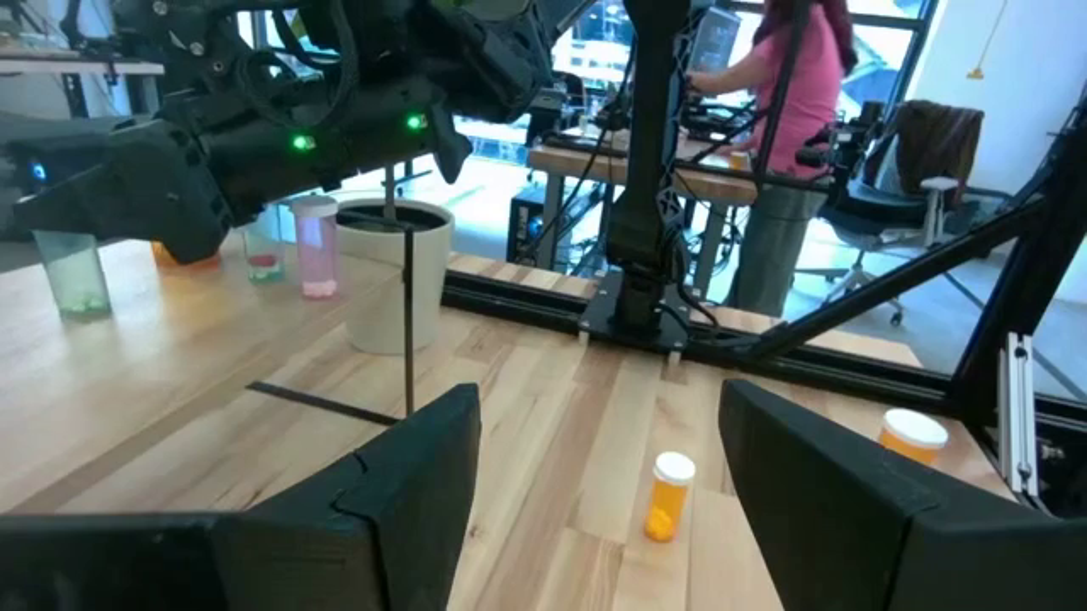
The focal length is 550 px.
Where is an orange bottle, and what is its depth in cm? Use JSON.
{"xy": [673, 494], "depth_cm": 37.3}
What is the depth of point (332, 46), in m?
0.275
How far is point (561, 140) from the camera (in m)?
2.074
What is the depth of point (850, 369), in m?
0.634
